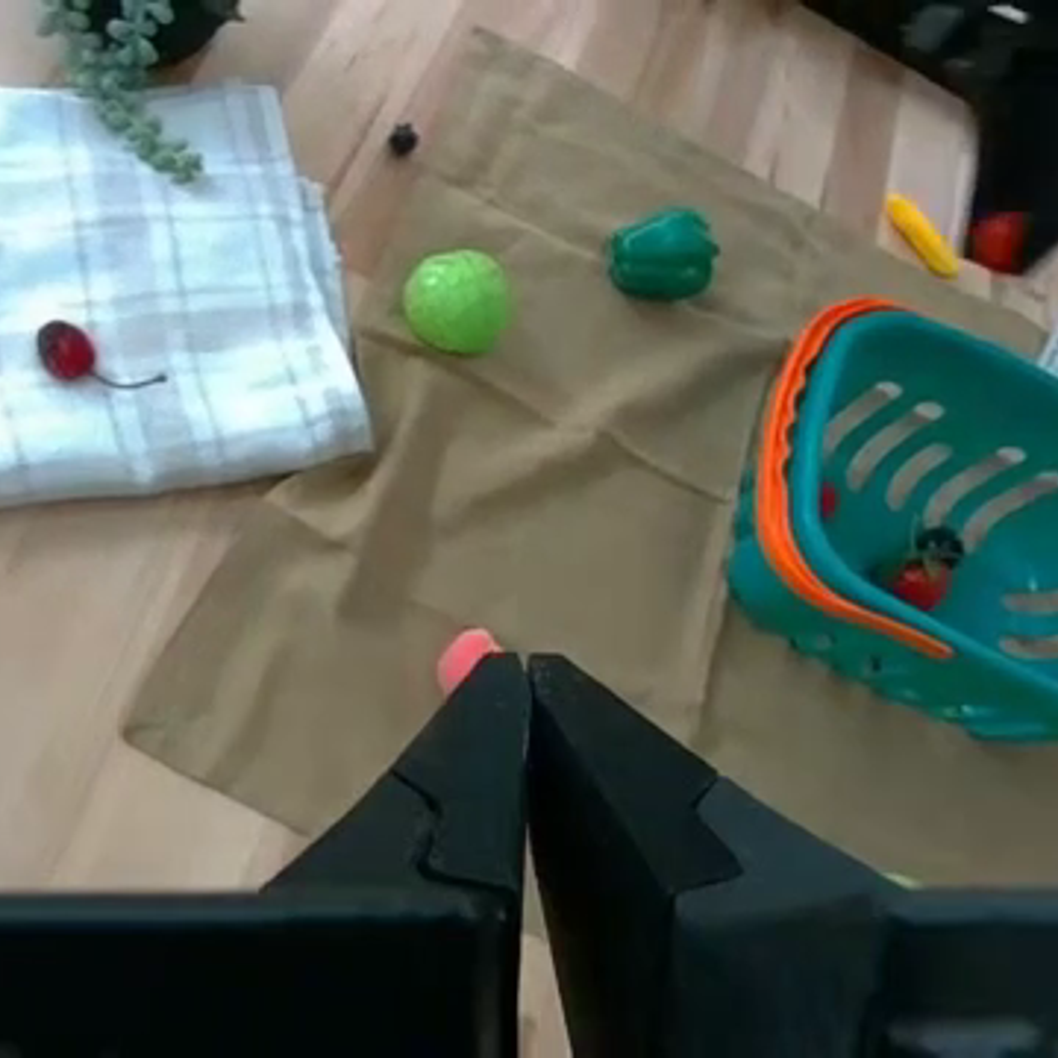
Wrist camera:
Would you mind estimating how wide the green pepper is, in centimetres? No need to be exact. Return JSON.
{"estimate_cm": 5}
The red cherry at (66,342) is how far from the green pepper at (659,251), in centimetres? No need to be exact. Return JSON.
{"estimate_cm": 29}
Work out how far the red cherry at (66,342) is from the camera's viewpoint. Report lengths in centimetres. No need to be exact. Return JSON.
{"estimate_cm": 38}
